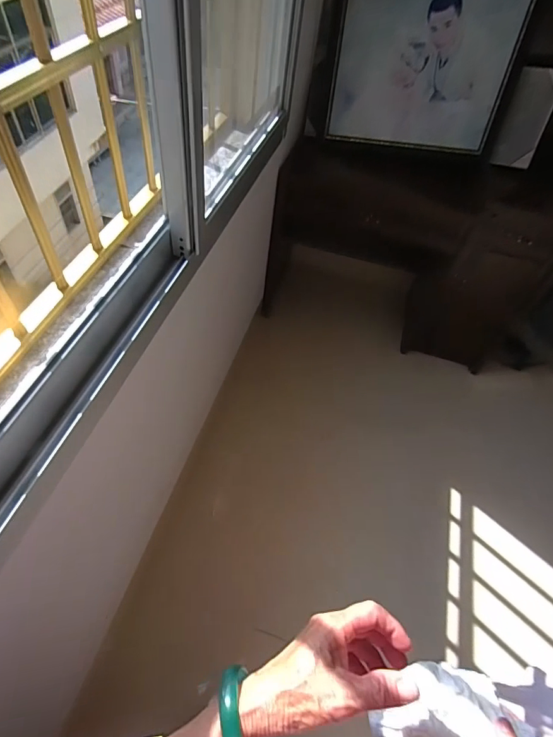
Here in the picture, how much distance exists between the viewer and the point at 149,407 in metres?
1.197

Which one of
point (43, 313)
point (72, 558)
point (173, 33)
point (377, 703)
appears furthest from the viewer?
point (72, 558)

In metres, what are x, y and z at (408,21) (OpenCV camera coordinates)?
(0.362, -0.959, 1.165)

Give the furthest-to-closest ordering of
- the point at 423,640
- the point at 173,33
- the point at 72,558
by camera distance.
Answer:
the point at 423,640 → the point at 72,558 → the point at 173,33

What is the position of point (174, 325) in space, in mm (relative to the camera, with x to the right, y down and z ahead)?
(-329, -134, 1265)

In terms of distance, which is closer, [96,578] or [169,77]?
[169,77]

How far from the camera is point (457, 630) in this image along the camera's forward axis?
1129 mm

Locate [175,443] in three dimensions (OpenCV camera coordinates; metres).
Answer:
(-0.327, 0.243, 1.263)

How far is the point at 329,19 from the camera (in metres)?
1.215

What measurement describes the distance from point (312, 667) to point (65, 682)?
88.3 centimetres

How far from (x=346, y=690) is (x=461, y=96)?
147.4 centimetres

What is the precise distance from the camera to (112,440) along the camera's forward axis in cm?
108.8

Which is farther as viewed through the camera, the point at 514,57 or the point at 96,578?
the point at 514,57

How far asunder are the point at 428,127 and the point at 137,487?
4.612 ft

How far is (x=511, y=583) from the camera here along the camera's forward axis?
4.029ft

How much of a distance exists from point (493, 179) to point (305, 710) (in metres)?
1.532

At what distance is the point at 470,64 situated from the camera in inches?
46.69

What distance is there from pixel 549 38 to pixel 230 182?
1056 mm

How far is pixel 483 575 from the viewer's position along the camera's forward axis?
1233mm

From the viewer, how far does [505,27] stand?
1114mm

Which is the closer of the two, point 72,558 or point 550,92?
point 72,558

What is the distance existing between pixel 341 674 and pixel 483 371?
1619 millimetres

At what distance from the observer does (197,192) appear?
691 mm
